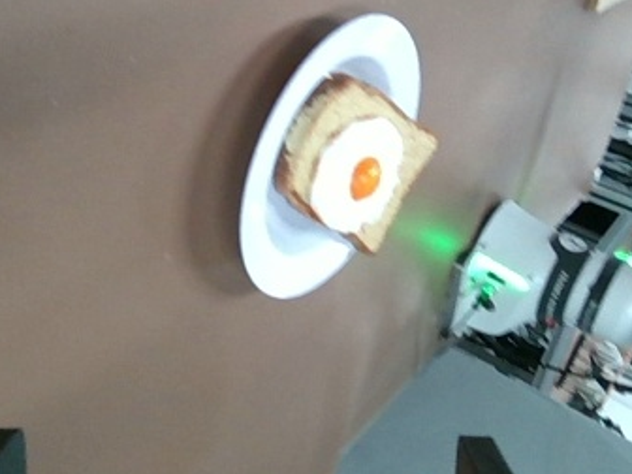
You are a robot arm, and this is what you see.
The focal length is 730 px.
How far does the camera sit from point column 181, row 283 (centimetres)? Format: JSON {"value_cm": 49.5}
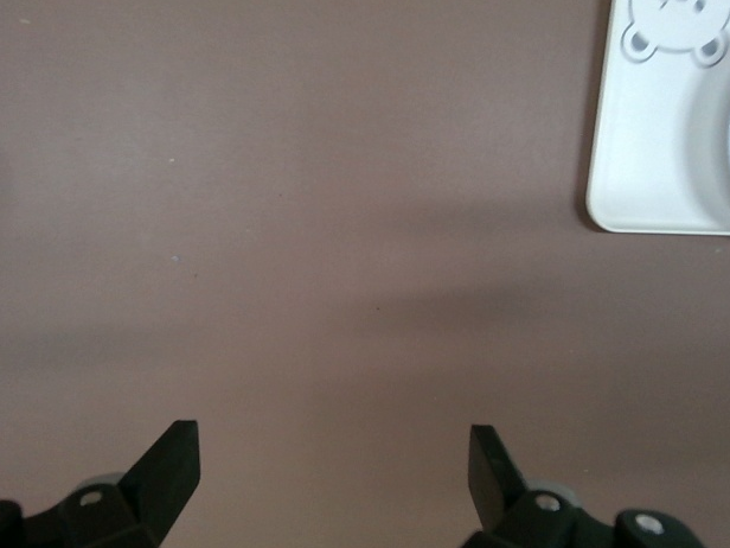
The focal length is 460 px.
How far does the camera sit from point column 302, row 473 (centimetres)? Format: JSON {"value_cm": 46.4}
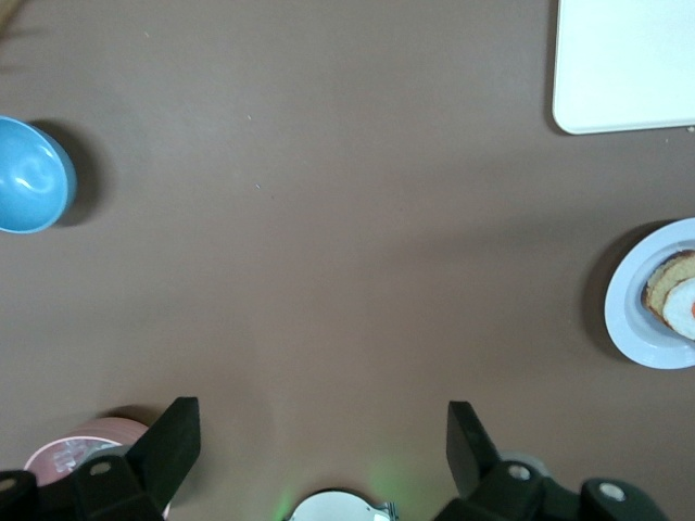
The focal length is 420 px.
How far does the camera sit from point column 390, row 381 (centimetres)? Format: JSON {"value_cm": 63.1}
